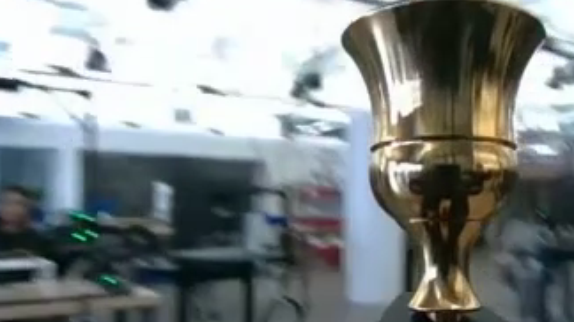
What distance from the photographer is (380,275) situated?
5.516 meters

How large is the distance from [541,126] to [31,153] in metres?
3.868

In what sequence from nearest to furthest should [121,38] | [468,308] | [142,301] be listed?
[468,308], [142,301], [121,38]

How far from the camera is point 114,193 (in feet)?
14.089

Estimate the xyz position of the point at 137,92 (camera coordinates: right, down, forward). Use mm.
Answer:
(-1068, -487, 4540)

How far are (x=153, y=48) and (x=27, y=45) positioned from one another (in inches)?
31.82

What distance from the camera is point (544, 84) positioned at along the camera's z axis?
4.618m

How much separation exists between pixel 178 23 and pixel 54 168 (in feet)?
4.479

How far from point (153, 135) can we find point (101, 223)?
1367mm

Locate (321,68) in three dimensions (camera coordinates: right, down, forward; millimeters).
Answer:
(302, -748, 4780)

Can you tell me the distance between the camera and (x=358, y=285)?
18.002 feet

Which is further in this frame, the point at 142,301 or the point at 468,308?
the point at 142,301

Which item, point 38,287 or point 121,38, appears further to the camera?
point 121,38

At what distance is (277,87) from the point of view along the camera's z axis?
4811 millimetres

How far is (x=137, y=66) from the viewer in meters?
4.510

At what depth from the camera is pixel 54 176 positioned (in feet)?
13.981

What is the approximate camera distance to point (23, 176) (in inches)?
165.94
